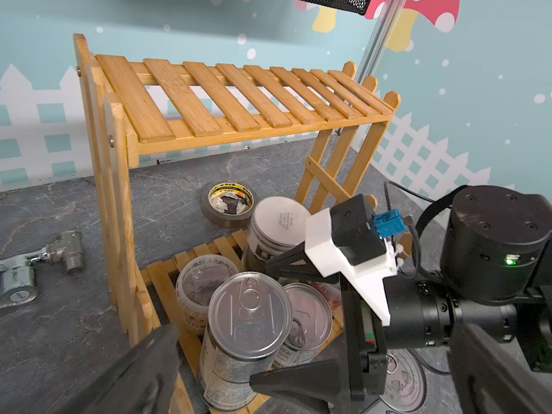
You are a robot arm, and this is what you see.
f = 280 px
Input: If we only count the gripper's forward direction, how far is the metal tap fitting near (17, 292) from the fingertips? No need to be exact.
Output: ~16 centimeters
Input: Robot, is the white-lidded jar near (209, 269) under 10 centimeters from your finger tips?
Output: no
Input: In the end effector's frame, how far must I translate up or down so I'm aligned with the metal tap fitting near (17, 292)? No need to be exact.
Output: down: 15 centimeters
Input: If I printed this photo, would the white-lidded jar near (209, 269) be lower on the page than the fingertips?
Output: no
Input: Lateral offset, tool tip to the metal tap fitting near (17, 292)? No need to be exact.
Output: left: 31 centimeters
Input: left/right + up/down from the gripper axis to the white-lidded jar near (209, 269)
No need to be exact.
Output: left: 12 centimeters, down: 15 centimeters
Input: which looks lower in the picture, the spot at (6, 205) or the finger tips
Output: the finger tips
